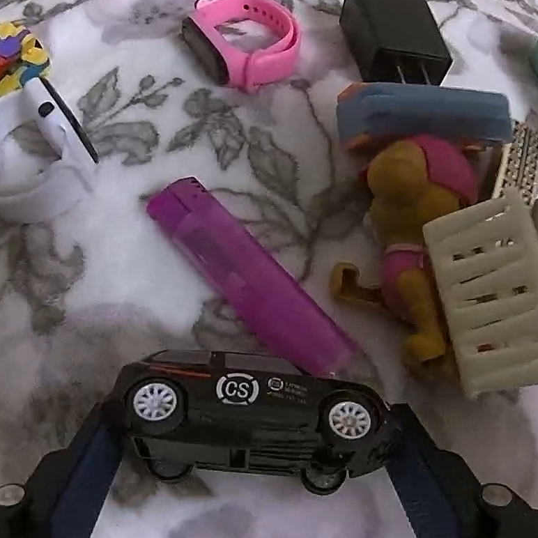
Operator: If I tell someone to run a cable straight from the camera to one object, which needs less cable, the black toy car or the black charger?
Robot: the black toy car
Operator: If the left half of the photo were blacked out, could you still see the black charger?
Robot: yes
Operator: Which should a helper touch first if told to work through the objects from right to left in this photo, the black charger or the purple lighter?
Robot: the black charger
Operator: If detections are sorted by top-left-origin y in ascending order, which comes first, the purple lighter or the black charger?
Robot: the black charger
